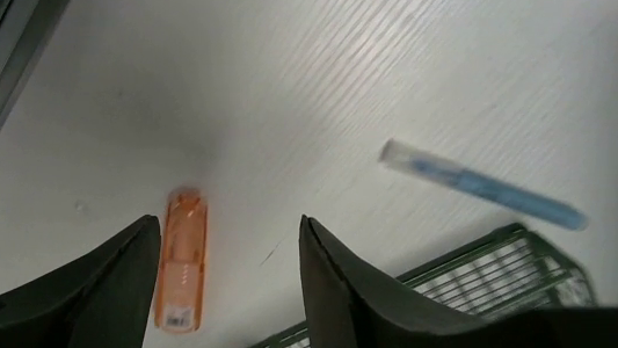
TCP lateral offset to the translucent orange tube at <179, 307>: 3.3 cm left
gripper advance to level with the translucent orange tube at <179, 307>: 2.2 cm
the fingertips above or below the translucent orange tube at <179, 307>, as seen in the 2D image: above
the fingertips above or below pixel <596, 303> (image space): above
